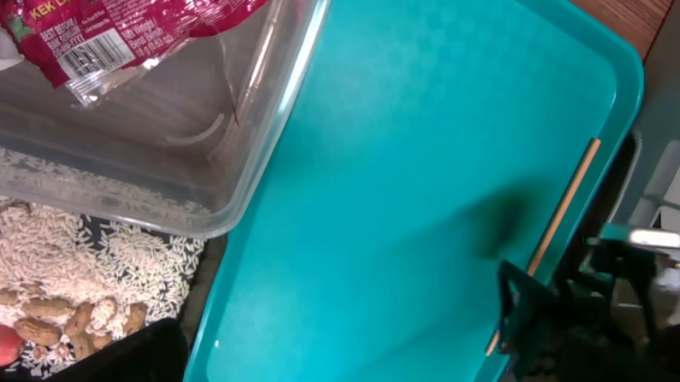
Measure the gap from the fingertips to the thin wooden chopstick at (595, 144). Answer in inches. Use a full sentence. Answer: The Euclidean distance from the gripper fingertips to the thin wooden chopstick at (595, 144) is 13.8 in.
Is the red crinkled snack wrapper still farther away than 10 in along the line the tool tip is pointing? Answer: No
What distance is the teal plastic tray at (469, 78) from the camera at, in inches? Use a full sentence. Answer: From where the picture was taken, the teal plastic tray is about 12.1 in away.
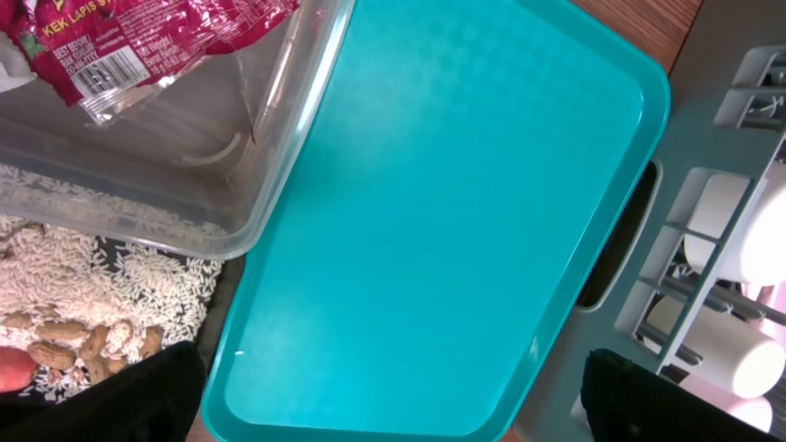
Measure the gap from the fingertips to the red crinkled snack wrapper. Answer in inches. Use a full sentence. Answer: The Euclidean distance from the gripper fingertips to the red crinkled snack wrapper is 8.4 in.
Is the teal plastic tray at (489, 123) still farther away than 15 in along the line the tool tip is pointing? Answer: No
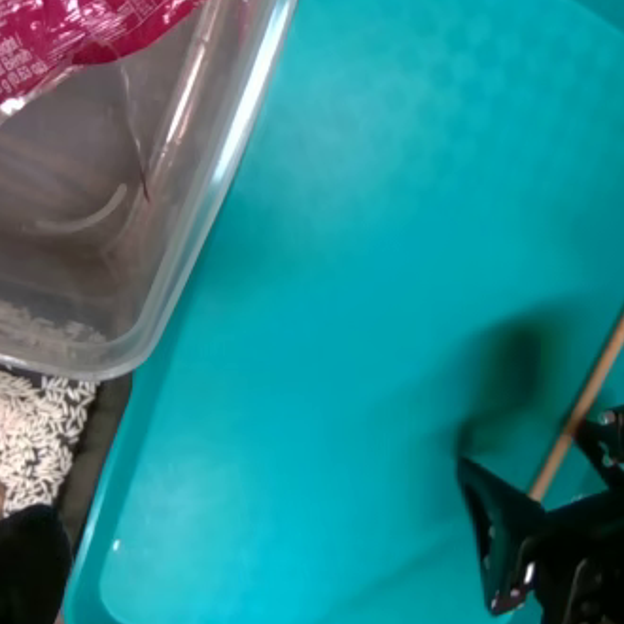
Measure the gap from the fingertips to the teal plastic tray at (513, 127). Answer in inches. Use a full sentence. Answer: The Euclidean distance from the gripper fingertips to the teal plastic tray is 10.3 in.
